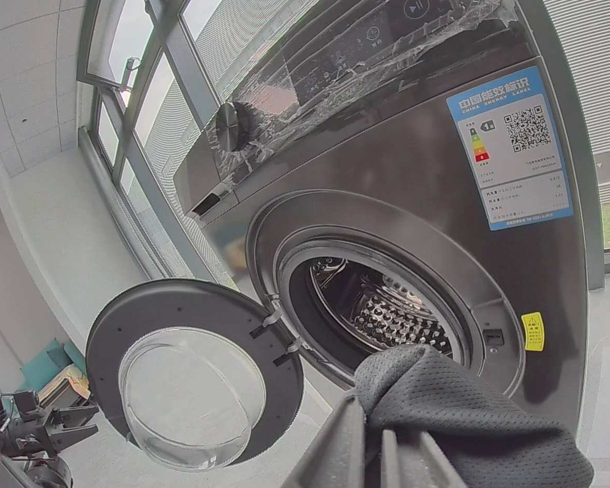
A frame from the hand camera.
Operator: Is it the case that the spot at (309, 164) lies farther from the camera than the spot at (419, 317)? Format: JSON
Robot: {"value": false}
Operator: Give me the range from the camera to the spot at (181, 242). Use millimetres. A rough figure will do. Format: JSON
Robot: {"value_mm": 2734}
Operator: Is the camera more than 700 mm away from the spot at (247, 202)? Format: JSON
Robot: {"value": false}
Operator: Compute the depth of the spot at (197, 442) in camera coordinates. Use millimetres. A rough figure will do. Format: JSON
Robot: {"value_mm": 480}
Operator: Which is closer to the camera if you compare the spot at (550, 339) and the spot at (457, 57)? Format: JSON
Robot: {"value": "spot at (457, 57)"}
Operator: What's the 3D distance the spot at (197, 442) to the spot at (309, 164), in millimetres? A rough figure will do. Format: JSON
Robot: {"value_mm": 580}
Operator: Estimate, in the real 3D scene, the distance from the spot at (419, 317) to the spot at (247, 202). Use millimetres. A rough figure will do. Format: JSON
Robot: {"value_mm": 453}
